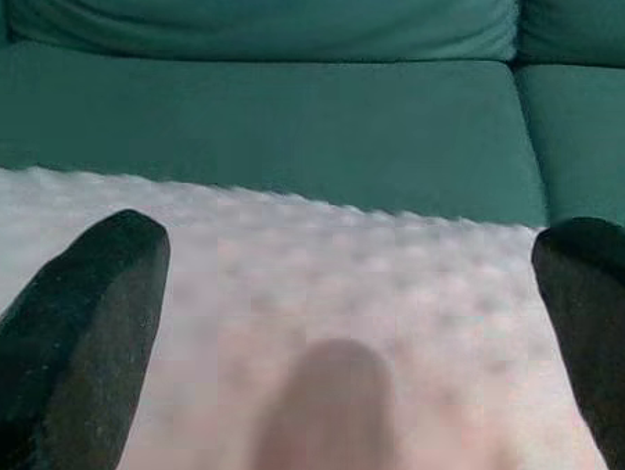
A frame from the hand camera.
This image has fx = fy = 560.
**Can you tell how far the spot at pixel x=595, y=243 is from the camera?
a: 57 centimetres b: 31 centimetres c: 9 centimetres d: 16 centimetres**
c

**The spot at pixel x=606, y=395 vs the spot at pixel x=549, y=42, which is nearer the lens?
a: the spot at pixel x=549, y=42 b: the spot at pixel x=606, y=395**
b

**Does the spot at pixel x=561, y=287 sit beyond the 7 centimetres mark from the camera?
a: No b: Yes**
b

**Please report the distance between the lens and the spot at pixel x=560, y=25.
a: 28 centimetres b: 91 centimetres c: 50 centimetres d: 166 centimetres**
c

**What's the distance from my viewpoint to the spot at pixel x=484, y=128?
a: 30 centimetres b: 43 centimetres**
b

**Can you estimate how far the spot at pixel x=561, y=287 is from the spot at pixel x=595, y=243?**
1 centimetre

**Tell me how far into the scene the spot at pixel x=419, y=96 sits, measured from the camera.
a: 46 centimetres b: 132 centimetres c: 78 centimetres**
a

